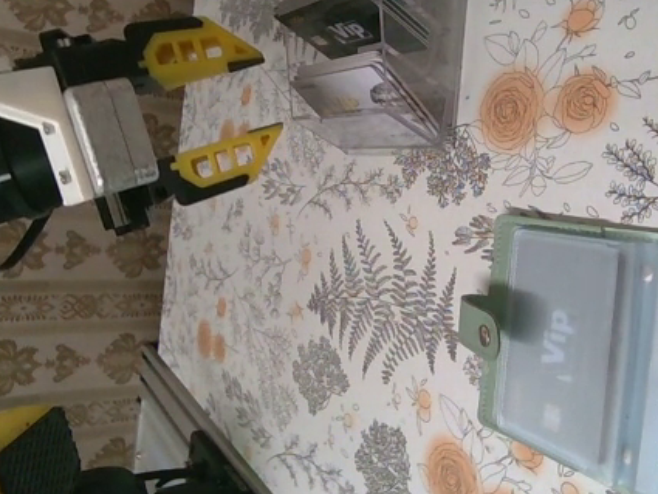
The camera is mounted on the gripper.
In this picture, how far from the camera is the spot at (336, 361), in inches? 16.6 inches
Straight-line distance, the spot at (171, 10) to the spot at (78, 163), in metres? 0.585 metres
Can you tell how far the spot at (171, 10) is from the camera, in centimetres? 74.0 centimetres
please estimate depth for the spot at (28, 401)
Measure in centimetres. 75.6 centimetres
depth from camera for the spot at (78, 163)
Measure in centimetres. 22.7 centimetres
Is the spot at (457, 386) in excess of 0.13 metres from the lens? yep
